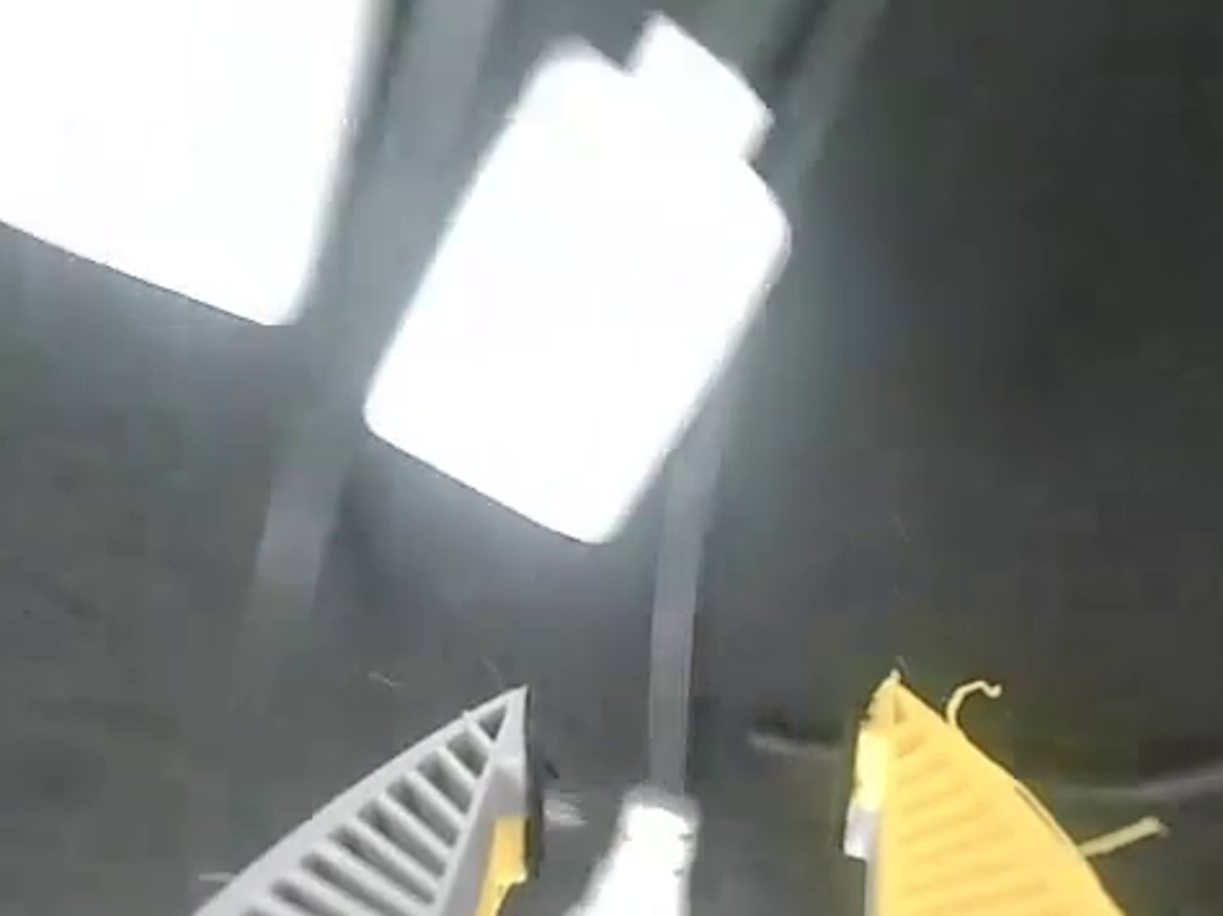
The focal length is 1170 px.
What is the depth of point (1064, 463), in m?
0.168
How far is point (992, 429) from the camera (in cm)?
16.5
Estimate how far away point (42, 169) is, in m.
0.124
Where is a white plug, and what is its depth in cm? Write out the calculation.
Pixel: (579, 287)
Endpoints: (479, 490), (717, 59)
Size in the image = sqrt((717 - 479)^2 + (490 - 59)^2) = 492 px
True size ≈ 5.7 cm
Distance = focal length * true size / size in the image = 1170 * 5.7 / 492 = 13.6 cm
